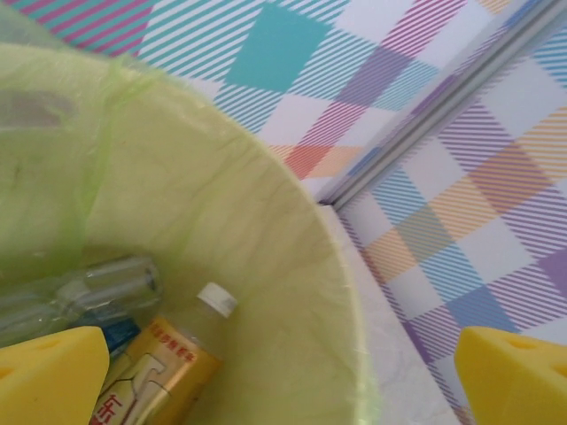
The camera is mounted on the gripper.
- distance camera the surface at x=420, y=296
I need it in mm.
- 692 millimeters
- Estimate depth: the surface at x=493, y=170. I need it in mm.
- 574 millimeters
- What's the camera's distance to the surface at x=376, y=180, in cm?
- 72.3 centimeters
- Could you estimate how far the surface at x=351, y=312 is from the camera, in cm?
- 19.5 centimeters
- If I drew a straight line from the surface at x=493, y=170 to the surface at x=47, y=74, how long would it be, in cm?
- 61.9 centimeters
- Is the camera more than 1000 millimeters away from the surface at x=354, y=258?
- No
